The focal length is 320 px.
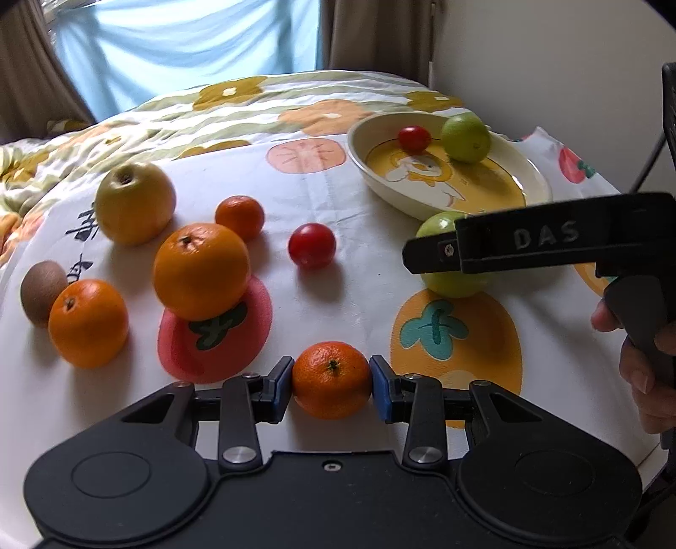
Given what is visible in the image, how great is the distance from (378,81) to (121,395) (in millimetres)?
1227

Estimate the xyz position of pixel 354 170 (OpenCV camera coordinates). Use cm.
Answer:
(2.1, -11.8, 28.7)

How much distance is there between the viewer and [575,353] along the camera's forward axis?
0.567 ft

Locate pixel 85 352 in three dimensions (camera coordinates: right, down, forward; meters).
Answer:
(-0.146, 0.035, 0.142)

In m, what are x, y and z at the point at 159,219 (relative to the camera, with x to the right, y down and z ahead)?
(-0.139, -0.060, 0.221)

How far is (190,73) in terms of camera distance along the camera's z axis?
1123 mm

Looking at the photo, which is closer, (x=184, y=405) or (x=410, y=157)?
(x=184, y=405)

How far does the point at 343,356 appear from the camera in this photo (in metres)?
0.129

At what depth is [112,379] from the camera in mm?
159

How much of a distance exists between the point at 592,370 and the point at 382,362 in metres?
0.172

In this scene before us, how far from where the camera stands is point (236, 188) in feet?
0.891

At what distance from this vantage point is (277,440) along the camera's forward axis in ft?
0.478

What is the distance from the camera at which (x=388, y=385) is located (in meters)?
0.109

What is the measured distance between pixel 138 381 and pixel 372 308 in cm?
15.4

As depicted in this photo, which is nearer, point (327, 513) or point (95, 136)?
point (327, 513)

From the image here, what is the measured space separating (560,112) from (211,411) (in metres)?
1.066

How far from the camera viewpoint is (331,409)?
0.405 ft

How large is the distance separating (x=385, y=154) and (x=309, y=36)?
139.2cm

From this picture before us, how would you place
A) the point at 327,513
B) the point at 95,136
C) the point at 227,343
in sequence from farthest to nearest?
the point at 95,136 → the point at 227,343 → the point at 327,513

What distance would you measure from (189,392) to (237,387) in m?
0.016

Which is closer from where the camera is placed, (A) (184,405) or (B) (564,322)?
(A) (184,405)

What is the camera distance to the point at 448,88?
43.79 inches

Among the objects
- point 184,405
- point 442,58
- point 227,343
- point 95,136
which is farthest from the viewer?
point 442,58
